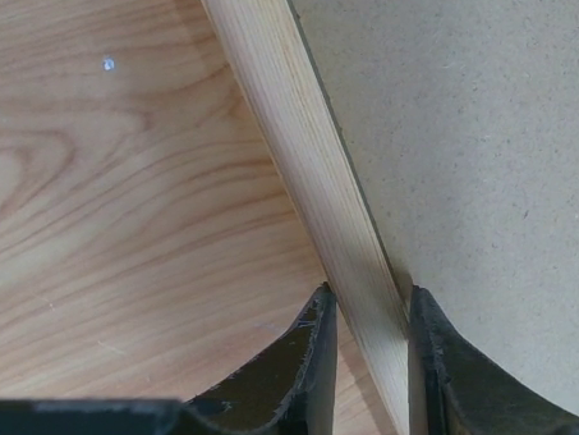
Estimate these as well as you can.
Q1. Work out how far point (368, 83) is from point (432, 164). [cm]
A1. 2.7

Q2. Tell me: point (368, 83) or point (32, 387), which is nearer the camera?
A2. point (368, 83)

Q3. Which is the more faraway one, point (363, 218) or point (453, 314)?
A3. point (453, 314)

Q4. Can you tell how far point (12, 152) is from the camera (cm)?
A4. 13.7

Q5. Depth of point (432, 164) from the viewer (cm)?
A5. 14.1

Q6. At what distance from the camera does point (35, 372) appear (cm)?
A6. 16.1

